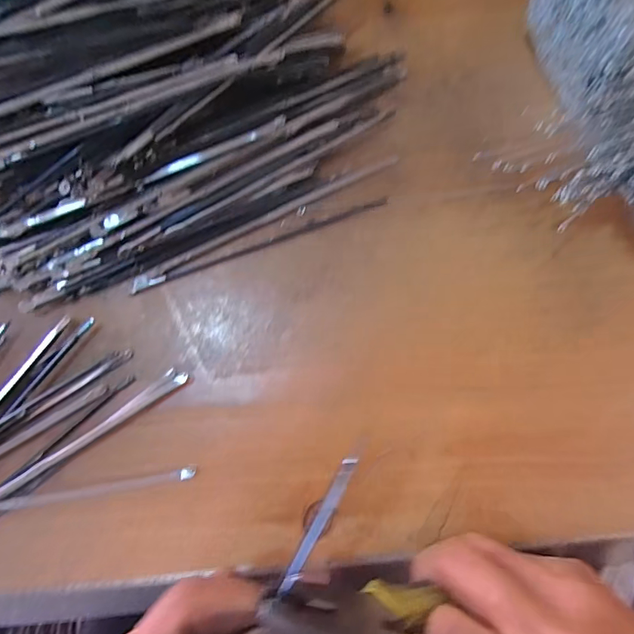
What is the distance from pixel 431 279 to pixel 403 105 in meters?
0.121

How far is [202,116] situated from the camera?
24.8 centimetres

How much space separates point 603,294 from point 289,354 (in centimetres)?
19.3

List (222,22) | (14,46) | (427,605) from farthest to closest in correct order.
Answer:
(222,22) > (14,46) > (427,605)

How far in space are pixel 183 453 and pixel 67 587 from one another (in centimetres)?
9.1

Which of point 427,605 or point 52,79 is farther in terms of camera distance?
point 52,79

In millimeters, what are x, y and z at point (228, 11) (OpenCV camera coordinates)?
(-54, -186, 250)

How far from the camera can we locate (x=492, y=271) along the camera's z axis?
9.66 inches

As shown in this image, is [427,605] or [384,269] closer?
[427,605]

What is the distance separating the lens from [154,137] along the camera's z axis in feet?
0.754

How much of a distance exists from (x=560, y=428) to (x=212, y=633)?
20.3cm

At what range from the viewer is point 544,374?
23.6 cm

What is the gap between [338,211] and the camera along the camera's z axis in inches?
10.19

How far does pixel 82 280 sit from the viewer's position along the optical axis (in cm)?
25.0

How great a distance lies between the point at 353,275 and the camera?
250 millimetres

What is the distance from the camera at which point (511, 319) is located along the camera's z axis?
241 mm

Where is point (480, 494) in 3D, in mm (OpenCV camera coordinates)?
(92, 100, 227)

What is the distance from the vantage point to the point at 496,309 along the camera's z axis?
0.793ft

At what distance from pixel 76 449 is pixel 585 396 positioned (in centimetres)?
29.6

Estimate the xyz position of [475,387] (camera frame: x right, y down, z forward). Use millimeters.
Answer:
(94, 41, 237)

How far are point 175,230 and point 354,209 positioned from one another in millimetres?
110

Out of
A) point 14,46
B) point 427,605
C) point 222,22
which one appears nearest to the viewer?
point 427,605
